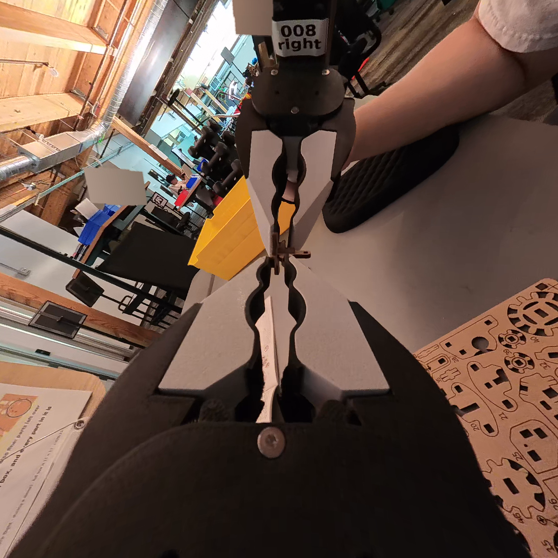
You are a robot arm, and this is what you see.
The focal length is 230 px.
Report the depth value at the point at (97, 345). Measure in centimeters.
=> approximately 394.5 cm
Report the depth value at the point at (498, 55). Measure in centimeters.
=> approximately 23.6 cm
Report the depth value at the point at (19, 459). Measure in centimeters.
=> approximately 27.3 cm
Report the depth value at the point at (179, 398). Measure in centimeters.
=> approximately 6.3 cm
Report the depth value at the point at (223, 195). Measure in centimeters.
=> approximately 108.9 cm
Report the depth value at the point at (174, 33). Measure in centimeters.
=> approximately 455.2 cm
